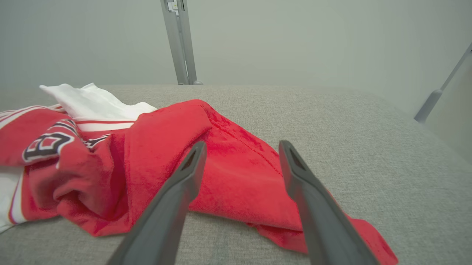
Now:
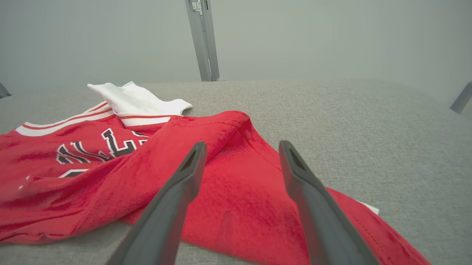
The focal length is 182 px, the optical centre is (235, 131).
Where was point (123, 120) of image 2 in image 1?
[79, 125]
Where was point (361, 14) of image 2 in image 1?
[335, 24]
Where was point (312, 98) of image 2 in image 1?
[282, 106]
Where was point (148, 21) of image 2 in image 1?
[121, 19]
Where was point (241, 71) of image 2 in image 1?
[219, 74]
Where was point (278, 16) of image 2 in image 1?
[256, 21]
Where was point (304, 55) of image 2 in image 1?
[280, 61]
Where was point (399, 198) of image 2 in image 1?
[357, 210]
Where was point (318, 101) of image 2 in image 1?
[287, 109]
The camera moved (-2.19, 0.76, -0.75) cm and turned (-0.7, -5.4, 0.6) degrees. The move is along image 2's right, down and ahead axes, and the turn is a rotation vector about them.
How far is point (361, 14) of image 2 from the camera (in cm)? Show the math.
In image 1: (335, 24)
Lens distortion: too large to triangulate
Depth by eye ~ 53.3 cm
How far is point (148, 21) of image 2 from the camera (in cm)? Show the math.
In image 1: (121, 19)
Lens distortion: small
Without the rotation = (121, 19) rotated by (0.7, 5.4, -0.6) degrees = (142, 23)
Shift in x = 142 - 148 = -6 px, too small to triangulate
Depth by eye ~ 58.1 cm
